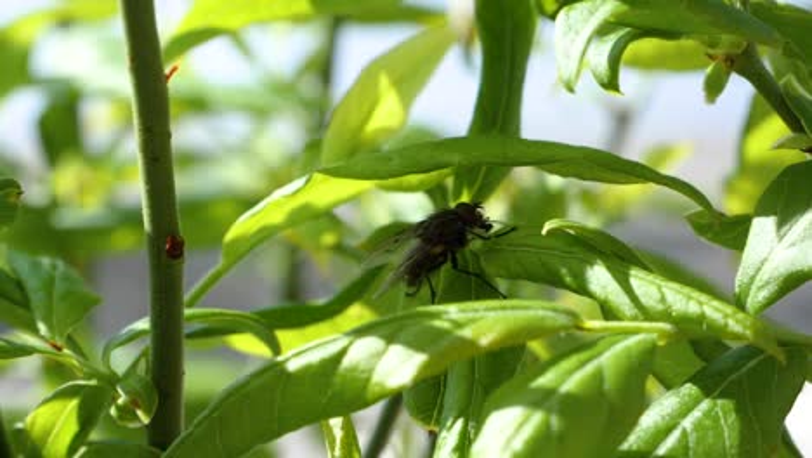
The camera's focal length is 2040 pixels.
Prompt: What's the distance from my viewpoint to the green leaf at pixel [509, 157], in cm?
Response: 14.4 cm

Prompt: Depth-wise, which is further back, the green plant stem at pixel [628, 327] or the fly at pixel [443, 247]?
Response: the fly

